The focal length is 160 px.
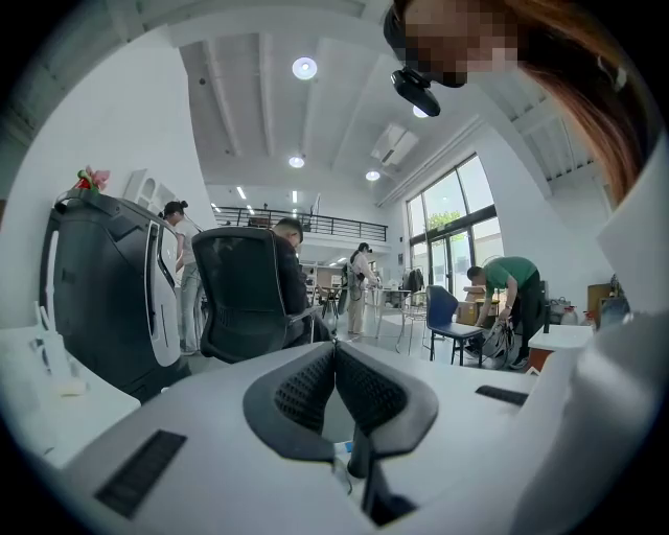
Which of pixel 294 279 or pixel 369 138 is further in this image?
pixel 369 138

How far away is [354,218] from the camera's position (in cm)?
701.1

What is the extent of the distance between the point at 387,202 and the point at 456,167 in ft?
10.926

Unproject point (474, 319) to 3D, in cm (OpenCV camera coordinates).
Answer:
(316.1, 120.4, 277.5)

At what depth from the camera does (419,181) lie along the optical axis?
201.34 inches

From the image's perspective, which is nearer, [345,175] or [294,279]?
[294,279]

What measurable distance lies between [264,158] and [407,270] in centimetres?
722.5

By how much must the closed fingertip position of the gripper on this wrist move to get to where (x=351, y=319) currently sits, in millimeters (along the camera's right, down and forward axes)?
(318, 906, 2639)

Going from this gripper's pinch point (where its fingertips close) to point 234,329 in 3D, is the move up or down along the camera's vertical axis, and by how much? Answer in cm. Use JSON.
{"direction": "down", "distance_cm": 26.2}

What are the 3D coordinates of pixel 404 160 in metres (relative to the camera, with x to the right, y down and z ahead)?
(2.753, -4.136, 5.224)

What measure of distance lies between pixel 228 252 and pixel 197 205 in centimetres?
314.7

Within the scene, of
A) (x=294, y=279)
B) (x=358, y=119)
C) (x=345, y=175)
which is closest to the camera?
(x=294, y=279)

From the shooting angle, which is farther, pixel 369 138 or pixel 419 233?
pixel 419 233

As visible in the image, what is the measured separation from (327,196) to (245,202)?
3.537 meters

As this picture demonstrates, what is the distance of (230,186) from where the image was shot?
17.737ft

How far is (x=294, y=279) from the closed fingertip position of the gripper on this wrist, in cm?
61.8

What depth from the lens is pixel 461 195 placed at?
393.5 centimetres

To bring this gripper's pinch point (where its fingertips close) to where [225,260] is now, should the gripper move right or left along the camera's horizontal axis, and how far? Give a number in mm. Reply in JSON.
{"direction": "left", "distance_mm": 476}

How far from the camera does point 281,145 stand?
5.072m

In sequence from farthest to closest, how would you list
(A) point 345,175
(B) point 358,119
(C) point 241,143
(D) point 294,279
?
(A) point 345,175 > (C) point 241,143 > (B) point 358,119 > (D) point 294,279

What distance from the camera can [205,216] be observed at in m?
2.860

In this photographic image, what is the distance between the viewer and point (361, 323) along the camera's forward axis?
2666 millimetres

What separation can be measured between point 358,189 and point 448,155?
12.878 ft

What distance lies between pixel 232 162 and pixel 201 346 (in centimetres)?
710.8

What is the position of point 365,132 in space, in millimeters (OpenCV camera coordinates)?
(1084, -4575, 4404)

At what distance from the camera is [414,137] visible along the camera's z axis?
3952mm

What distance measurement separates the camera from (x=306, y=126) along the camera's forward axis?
4.222 m
